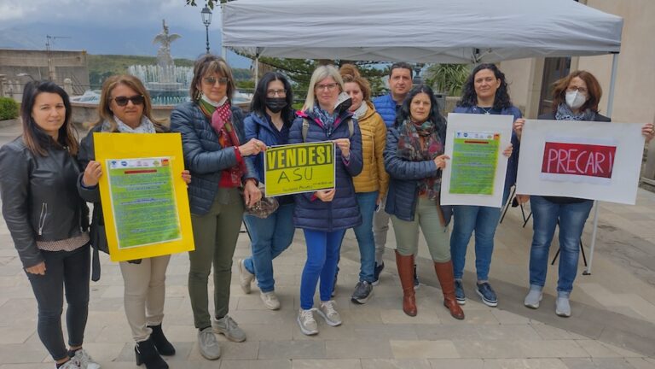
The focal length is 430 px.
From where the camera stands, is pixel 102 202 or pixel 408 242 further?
pixel 408 242

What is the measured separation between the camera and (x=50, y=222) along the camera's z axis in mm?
2254

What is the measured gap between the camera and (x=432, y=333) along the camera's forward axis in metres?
3.28

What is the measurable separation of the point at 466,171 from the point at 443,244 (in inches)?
24.2

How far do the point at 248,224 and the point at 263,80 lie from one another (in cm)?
114

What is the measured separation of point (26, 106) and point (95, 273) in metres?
0.98

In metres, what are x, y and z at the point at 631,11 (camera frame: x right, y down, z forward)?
(6.14, -3.49, 8.63)

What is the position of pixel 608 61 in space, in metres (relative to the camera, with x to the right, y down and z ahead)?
(6.14, -2.69, 9.34)

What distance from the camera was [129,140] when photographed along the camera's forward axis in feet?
7.63

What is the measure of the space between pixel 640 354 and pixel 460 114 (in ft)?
7.07

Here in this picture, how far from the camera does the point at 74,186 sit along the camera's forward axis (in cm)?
232

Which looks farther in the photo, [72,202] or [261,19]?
[261,19]

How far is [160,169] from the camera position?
2.45m

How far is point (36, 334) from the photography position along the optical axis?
124 inches

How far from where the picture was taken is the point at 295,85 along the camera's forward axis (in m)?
16.5

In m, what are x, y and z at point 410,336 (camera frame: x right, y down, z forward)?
(0.63, 1.15, 3.22)

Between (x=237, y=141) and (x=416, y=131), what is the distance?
1372mm

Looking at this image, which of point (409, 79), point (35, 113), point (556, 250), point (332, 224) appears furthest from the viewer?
point (556, 250)

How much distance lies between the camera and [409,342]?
3.14m

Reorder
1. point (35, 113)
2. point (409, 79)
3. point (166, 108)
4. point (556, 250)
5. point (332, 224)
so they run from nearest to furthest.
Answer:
point (35, 113), point (332, 224), point (409, 79), point (556, 250), point (166, 108)

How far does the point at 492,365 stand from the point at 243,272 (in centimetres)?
215

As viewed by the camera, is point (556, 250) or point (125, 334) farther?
point (556, 250)

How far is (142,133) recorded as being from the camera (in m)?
2.38
